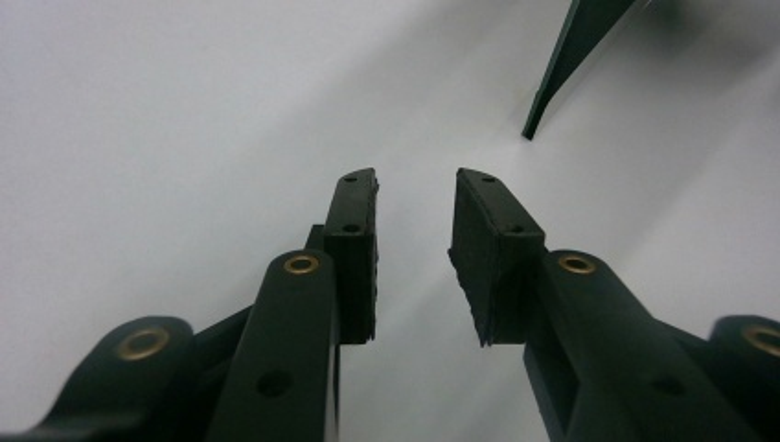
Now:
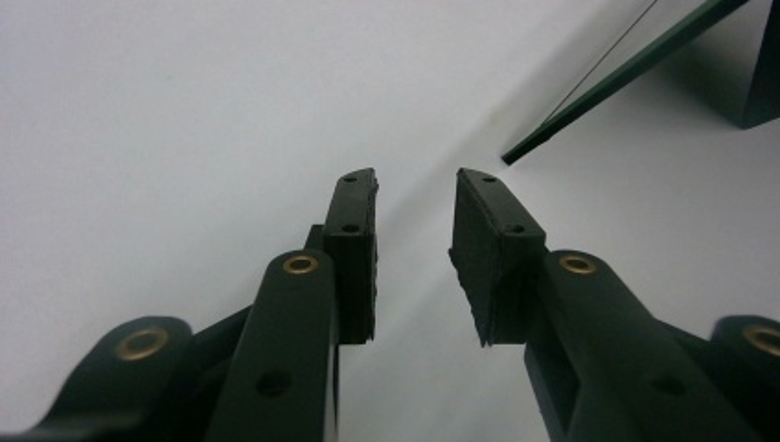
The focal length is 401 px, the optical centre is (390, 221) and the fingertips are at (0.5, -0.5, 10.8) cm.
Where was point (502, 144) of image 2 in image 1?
[521, 120]
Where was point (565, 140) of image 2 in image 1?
[580, 116]
